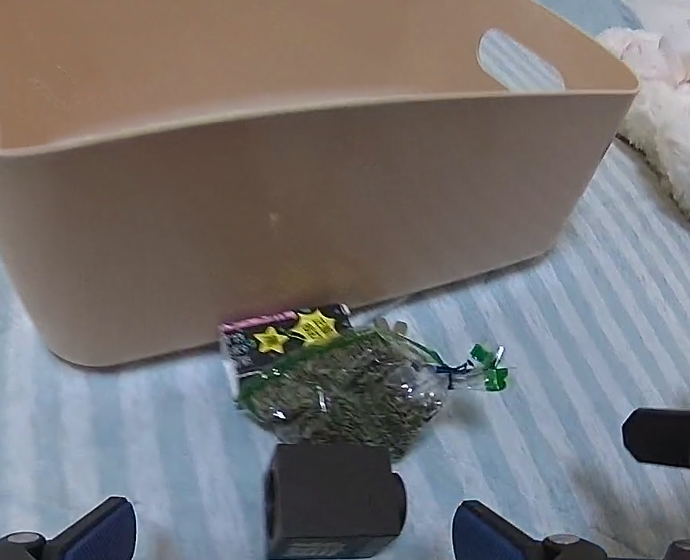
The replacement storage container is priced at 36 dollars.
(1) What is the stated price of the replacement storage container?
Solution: 36 dollars
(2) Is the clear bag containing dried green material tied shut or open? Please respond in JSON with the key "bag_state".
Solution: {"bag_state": "tied shut"}
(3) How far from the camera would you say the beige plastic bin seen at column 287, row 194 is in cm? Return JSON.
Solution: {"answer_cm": 17.8}
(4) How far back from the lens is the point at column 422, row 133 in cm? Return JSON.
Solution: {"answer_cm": 18.2}
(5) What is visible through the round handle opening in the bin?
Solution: The opening is elongated, not round; striped fabric is visible.
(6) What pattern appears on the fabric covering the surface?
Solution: Stripes
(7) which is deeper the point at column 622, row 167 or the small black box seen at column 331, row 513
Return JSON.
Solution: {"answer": "point at column 622, row 167"}
